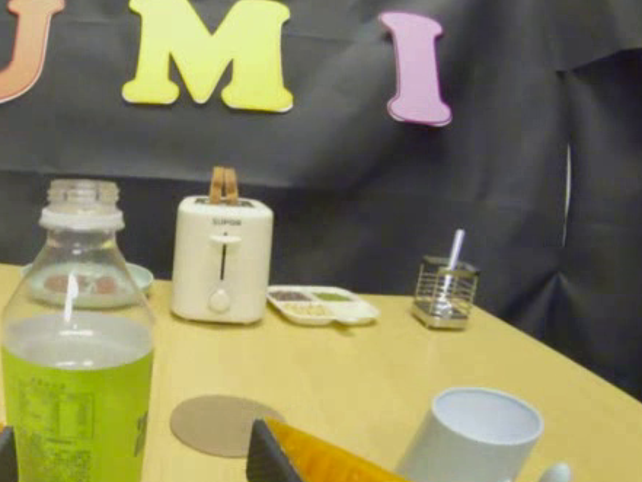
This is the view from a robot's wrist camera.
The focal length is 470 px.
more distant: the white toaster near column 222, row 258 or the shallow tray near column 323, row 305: the shallow tray
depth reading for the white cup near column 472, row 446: 21cm
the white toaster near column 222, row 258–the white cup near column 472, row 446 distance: 42cm
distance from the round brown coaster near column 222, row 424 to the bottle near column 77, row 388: 23cm
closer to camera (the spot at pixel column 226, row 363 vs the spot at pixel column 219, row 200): the spot at pixel column 226, row 363
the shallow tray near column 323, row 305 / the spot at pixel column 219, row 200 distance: 23cm
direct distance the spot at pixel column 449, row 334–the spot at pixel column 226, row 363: 35cm
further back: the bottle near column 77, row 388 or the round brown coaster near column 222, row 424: the round brown coaster
